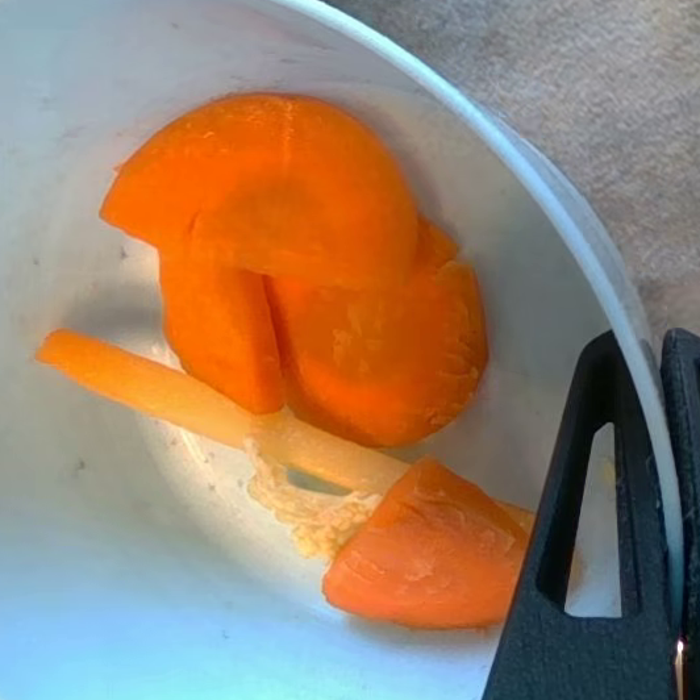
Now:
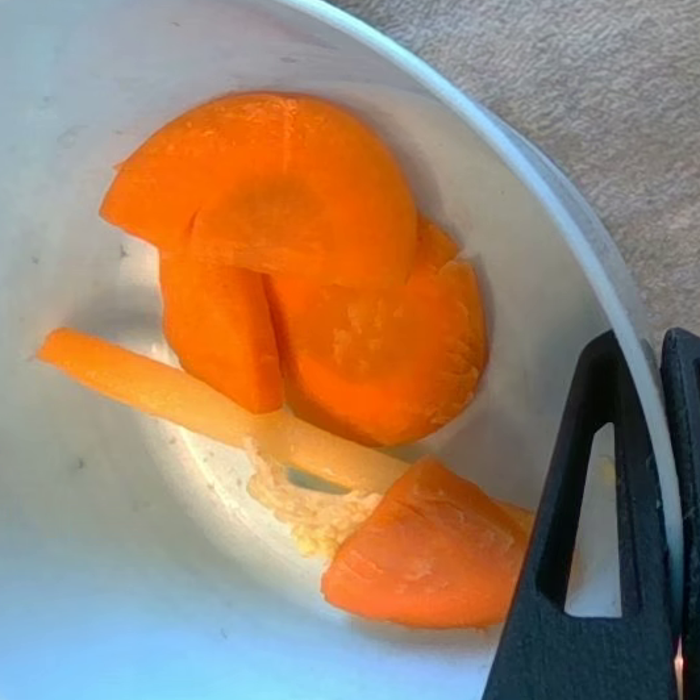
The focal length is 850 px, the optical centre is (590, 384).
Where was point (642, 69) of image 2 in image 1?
[697, 134]
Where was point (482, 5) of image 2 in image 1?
[537, 70]
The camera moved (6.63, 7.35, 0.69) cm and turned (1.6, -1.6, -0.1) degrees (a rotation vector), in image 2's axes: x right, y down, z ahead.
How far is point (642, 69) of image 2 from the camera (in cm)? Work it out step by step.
In image 1: (697, 134)
Lens distortion: small
Without the rotation = (697, 134) rotated by (-1.6, 1.6, 0.1) degrees = (721, 159)
Disparity in y = 159 − 69 = 90 px
Pixels from centre = 159 − 384 = -225 px
Depth = (focal length × move down − pixels from centre × move ahead) / disparity = (850 × 7.35 − (-225) × 0.69) / 90 = (6247.5 − (-155.25)) / 90 = 6402.75 / 90 = 71.1 cm
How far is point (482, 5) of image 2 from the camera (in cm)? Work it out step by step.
In image 1: (537, 70)
Lens distortion: small
Without the rotation = (537, 70) rotated by (-1.6, 1.6, 0.1) degrees = (562, 97)
Disparity in y = 97 − 5 = 92 px
Pixels from centre = 97 − 384 = -287 px
Depth = (focal length × move down − pixels from centre × move ahead) / disparity = (850 × 7.35 − (-287) × 0.69) / 92 = (6247.5 − (-198.03)) / 92 = 6445.53 / 92 = 70.1 cm
